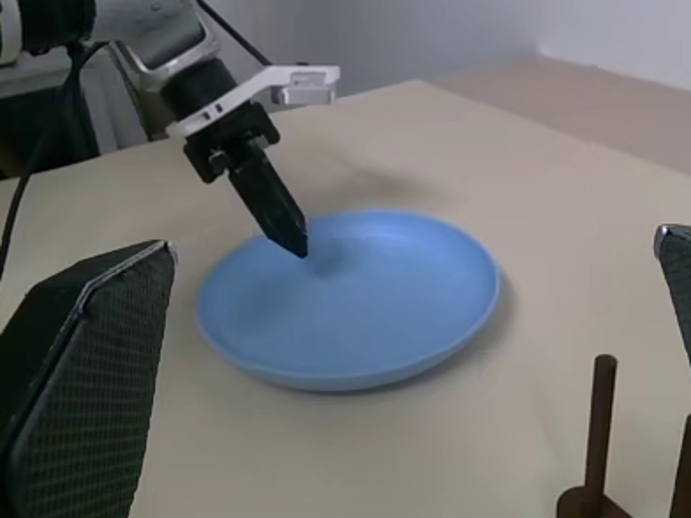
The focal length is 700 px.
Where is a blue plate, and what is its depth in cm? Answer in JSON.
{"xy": [393, 289], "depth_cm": 45.9}
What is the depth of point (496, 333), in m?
0.409
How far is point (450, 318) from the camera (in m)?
0.415
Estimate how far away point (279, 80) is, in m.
0.486
